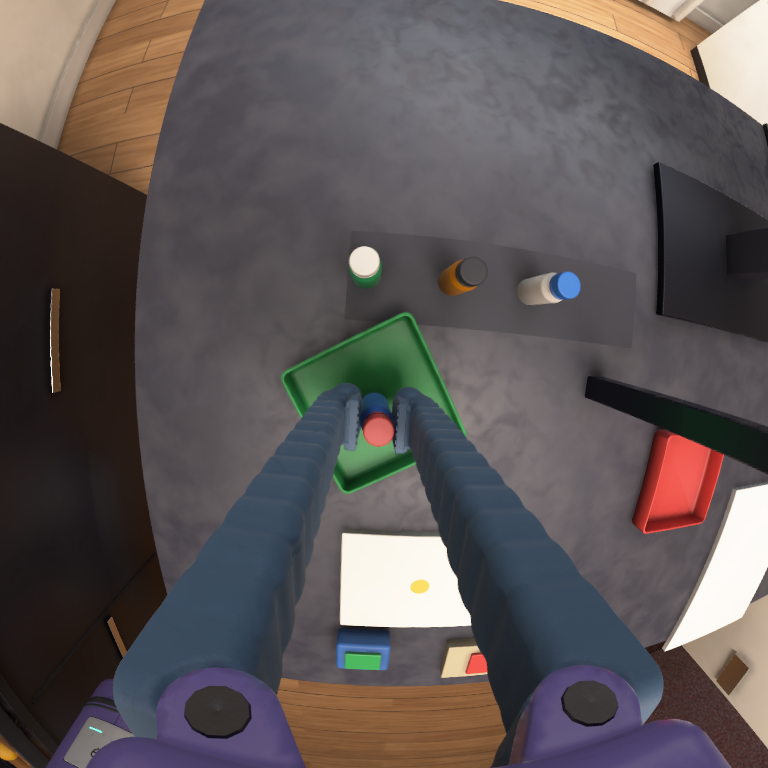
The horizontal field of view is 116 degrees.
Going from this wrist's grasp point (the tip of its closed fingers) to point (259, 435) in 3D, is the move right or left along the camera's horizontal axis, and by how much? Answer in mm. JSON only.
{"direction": "left", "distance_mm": 120}

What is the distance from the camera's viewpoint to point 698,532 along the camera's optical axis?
0.413m

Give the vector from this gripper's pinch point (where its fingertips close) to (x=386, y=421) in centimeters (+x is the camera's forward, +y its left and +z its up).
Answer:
(-3.9, -0.8, 0.0)

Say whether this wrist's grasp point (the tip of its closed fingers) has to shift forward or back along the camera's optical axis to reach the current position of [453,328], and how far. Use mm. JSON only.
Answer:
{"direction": "forward", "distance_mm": 55}

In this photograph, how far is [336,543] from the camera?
1.283ft

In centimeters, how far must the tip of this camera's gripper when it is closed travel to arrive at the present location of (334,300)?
12.2

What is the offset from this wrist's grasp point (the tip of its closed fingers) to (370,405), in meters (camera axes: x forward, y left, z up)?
(-0.008, 0.004, 0.009)

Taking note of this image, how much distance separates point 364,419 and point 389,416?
1.9 cm

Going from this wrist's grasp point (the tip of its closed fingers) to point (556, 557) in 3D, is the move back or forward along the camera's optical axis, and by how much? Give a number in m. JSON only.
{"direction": "back", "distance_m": 0.217}

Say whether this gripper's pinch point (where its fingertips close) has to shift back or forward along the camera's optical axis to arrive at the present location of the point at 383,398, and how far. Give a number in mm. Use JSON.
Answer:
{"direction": "forward", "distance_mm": 28}

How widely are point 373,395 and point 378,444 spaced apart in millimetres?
74

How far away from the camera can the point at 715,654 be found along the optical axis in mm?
832

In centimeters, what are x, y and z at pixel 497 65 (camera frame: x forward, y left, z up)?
(31.0, -12.8, 35.8)

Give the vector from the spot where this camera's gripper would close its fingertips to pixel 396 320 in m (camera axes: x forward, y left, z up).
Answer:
(0.049, -0.018, 0.085)

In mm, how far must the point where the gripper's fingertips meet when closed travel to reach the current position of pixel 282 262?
174

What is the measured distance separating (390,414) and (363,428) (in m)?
0.031

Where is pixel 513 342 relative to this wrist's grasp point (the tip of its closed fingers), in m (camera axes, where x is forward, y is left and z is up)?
(0.059, -0.134, 0.067)

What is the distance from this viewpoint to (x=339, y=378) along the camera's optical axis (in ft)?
1.178

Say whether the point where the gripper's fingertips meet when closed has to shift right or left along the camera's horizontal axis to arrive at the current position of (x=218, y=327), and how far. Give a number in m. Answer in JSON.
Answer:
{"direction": "left", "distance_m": 0.158}

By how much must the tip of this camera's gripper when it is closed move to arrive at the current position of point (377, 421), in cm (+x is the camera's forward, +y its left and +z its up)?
(-4.0, -0.2, 0.0)
